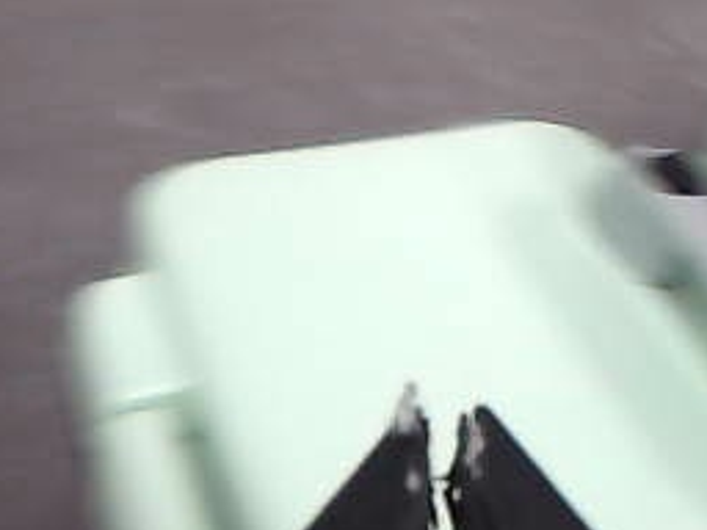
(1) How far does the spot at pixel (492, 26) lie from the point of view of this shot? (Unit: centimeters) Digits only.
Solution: 64.7
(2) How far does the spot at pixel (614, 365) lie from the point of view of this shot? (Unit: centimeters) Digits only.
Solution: 34.3
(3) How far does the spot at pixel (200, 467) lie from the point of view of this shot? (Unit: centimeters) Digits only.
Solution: 32.8
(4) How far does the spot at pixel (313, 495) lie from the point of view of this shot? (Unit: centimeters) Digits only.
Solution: 30.5
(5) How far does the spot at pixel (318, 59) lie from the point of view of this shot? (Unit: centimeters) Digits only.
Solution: 60.8
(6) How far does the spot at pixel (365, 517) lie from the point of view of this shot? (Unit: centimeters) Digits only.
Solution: 9.9
